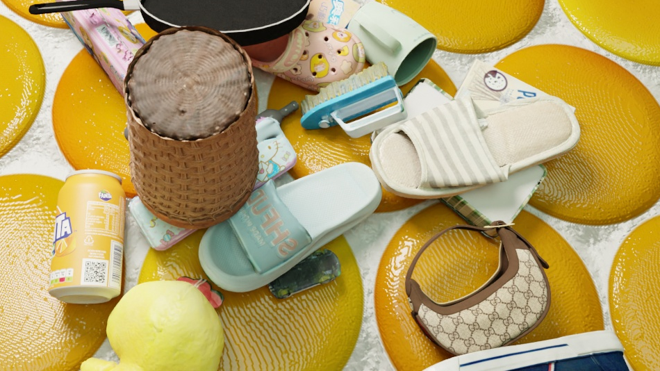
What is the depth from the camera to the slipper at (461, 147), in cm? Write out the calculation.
Edges: (372, 170), (574, 109)
Real span across the view ≈ 26.0 cm
Span in pixels = sqrt((574 - 372)^2 + (170 - 109)^2) = 211 px
Focal length ≈ 640 px
Depth = focal length * real span / span in pixels = 640 * 26.0 / 211 = 78.9 cm
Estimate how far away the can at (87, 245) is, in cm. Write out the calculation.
Edges: (90, 170), (84, 304)
Real span across the view ≈ 15.6 cm
Span in pixels = sqrt((90 - 84)^2 + (304 - 170)^2) = 134 px
Depth = focal length * real span / span in pixels = 640 * 15.6 / 134 = 74.5 cm
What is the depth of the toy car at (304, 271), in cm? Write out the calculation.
Edges: (274, 296), (337, 256)
Real span across the view ≈ 8.9 cm
Span in pixels = sqrt((337 - 274)^2 + (296 - 256)^2) = 75 px
Depth = focal length * real span / span in pixels = 640 * 8.9 / 75 = 75.9 cm
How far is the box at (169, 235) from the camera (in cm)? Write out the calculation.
Edges: (141, 229), (286, 137)
Real span across the view ≈ 21.1 cm
Span in pixels = sqrt((286 - 141)^2 + (229 - 137)^2) = 172 px
Depth = focal length * real span / span in pixels = 640 * 21.1 / 172 = 78.5 cm
